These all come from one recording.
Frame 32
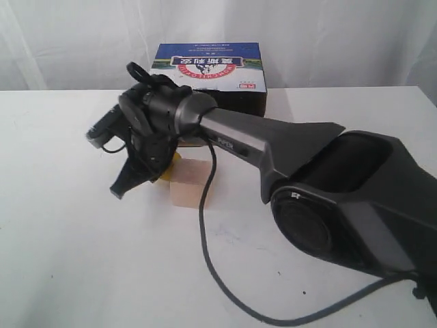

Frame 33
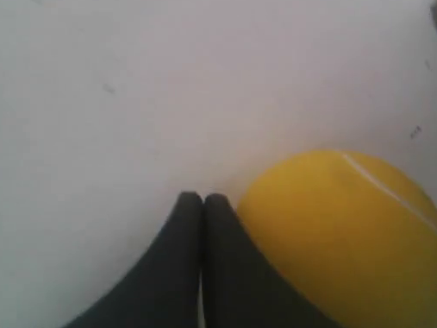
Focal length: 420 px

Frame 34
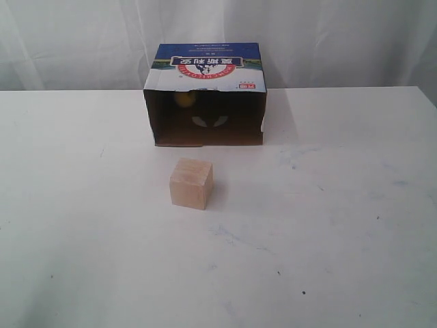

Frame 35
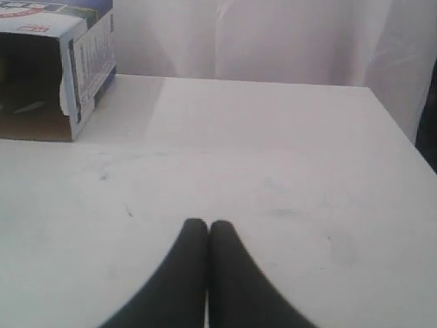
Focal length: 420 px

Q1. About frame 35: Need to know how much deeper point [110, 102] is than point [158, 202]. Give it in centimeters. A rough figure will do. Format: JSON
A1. {"estimate_cm": 20}

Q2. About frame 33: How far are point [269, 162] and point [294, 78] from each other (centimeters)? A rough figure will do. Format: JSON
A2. {"estimate_cm": 3}

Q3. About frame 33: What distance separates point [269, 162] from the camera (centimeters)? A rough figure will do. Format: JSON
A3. {"estimate_cm": 15}

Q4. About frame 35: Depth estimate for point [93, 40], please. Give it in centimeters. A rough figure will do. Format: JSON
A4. {"estimate_cm": 58}

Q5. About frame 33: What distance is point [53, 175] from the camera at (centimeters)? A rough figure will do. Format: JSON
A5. {"estimate_cm": 13}

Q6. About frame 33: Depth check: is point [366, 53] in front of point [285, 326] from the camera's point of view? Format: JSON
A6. {"estimate": false}

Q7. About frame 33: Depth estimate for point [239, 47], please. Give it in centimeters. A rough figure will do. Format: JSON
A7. {"estimate_cm": 15}

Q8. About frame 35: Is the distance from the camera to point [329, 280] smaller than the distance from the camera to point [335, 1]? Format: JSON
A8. {"estimate": true}

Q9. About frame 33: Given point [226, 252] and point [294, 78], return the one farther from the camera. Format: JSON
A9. {"estimate": "point [294, 78]"}

